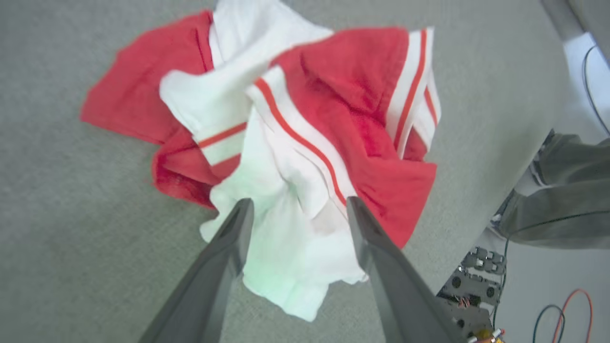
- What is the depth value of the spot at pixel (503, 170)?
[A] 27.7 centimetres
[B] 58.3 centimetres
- [A] 27.7 centimetres
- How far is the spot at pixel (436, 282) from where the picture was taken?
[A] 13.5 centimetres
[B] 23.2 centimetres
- [B] 23.2 centimetres
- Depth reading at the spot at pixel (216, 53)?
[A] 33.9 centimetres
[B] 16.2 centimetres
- [B] 16.2 centimetres
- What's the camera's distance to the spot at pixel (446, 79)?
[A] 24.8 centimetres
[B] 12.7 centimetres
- [A] 24.8 centimetres
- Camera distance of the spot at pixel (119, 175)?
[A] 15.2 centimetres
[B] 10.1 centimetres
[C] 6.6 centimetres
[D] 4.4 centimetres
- [A] 15.2 centimetres
